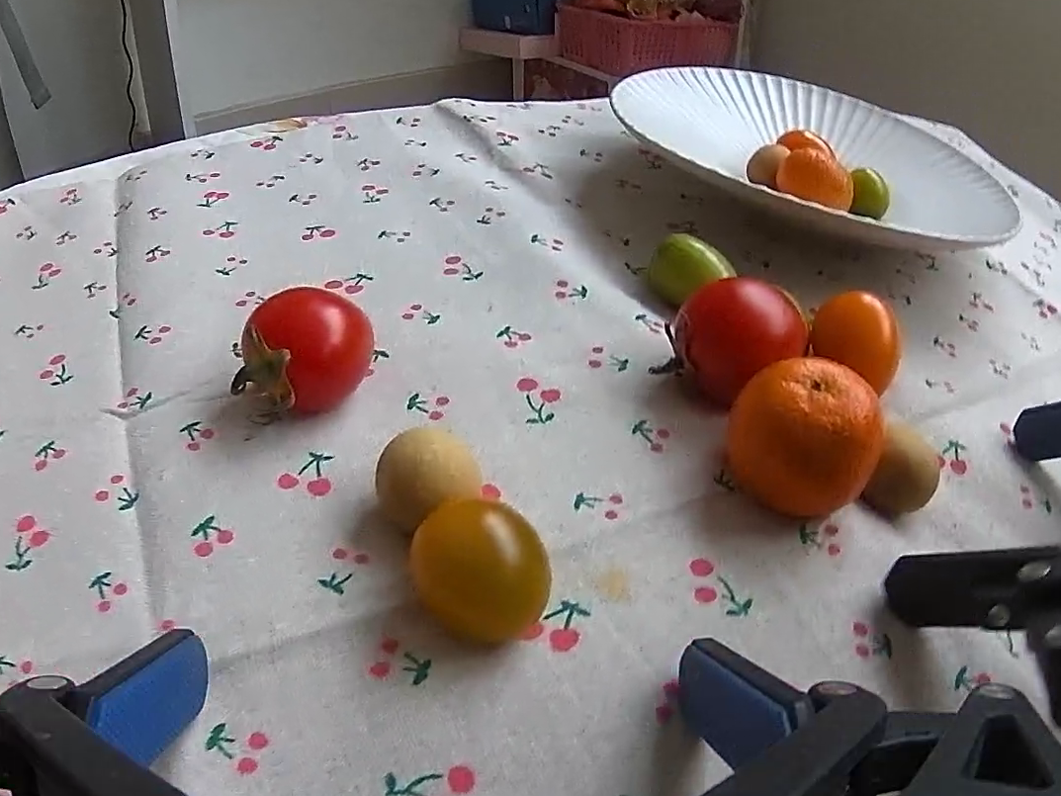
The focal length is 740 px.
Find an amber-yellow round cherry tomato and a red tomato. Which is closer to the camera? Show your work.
Amber-yellow round cherry tomato: pixel (479, 565), depth ≈ 14.8 cm
Red tomato: pixel (304, 341), depth ≈ 19.7 cm
Compare the depths: 14.8 < 19.7
Answer: amber-yellow round cherry tomato
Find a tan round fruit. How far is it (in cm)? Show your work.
Location: (424, 467)
Endpoints: (377, 497), (469, 449)
Size in the image = √((469 − 377)² + (497 − 449)²) = 104 px
True size ≈ 2.5 cm
Distance from the camera = focal length × true size / size in the image = 740 × 2.5 / 104 = 17.8 cm
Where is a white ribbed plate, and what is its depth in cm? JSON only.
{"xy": [704, 119], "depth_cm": 34.3}
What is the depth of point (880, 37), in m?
0.92
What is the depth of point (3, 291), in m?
0.27
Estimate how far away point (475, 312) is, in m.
0.25
